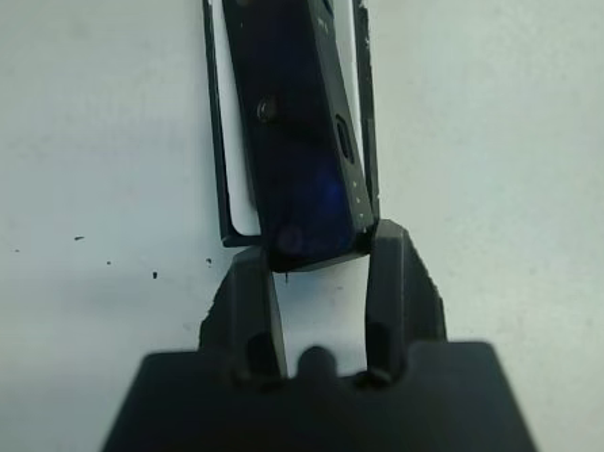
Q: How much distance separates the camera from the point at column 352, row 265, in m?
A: 0.139 metres
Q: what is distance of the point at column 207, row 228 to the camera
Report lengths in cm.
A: 14.6 centimetres
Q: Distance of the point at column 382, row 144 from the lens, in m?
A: 0.140 metres
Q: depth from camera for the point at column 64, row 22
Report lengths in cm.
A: 15.7 centimetres
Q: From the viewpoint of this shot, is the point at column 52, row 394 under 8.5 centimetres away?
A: no
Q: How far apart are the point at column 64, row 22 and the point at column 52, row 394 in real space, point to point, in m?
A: 0.137 metres
